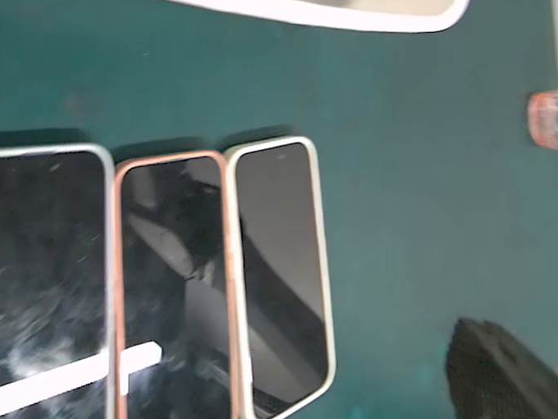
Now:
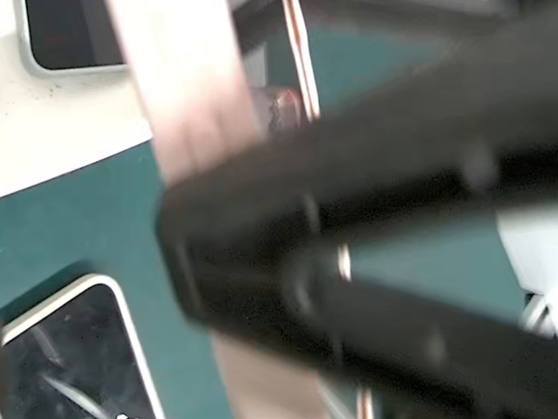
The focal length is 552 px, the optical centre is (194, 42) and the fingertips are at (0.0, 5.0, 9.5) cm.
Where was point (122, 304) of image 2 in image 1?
[313, 162]
